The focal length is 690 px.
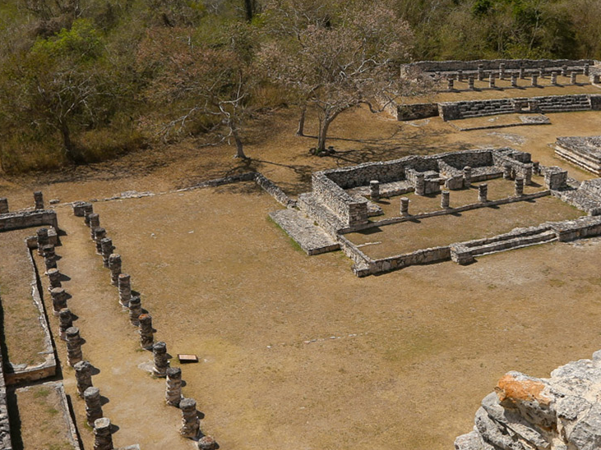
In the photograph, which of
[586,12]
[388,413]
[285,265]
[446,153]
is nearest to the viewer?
[388,413]

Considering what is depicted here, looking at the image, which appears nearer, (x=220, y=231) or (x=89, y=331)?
(x=89, y=331)

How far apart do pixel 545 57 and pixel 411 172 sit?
76.8ft

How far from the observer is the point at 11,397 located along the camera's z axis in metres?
14.0

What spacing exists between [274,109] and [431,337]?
75.3ft

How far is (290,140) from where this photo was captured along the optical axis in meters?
30.9

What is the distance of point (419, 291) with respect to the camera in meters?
17.2

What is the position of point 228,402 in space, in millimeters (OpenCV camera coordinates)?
(-1336, 3461, 13562)

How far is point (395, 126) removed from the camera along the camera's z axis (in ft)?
106

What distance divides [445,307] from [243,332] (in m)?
4.81

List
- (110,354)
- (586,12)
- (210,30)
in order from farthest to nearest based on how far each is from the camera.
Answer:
1. (586,12)
2. (210,30)
3. (110,354)

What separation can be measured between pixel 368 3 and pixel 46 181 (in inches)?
794

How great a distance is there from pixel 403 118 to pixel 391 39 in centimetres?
404

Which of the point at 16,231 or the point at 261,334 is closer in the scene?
the point at 261,334

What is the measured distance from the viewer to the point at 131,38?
112 ft

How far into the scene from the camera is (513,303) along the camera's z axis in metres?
16.3

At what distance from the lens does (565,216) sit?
21.0m

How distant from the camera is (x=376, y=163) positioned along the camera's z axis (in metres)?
23.9

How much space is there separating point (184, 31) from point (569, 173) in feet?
57.4

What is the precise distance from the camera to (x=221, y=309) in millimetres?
17023

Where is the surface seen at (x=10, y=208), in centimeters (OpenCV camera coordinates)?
(-982, -52, 2495)

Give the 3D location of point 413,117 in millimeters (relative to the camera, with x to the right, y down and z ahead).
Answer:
(5542, -5208, 33265)

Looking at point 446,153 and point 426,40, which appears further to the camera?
point 426,40
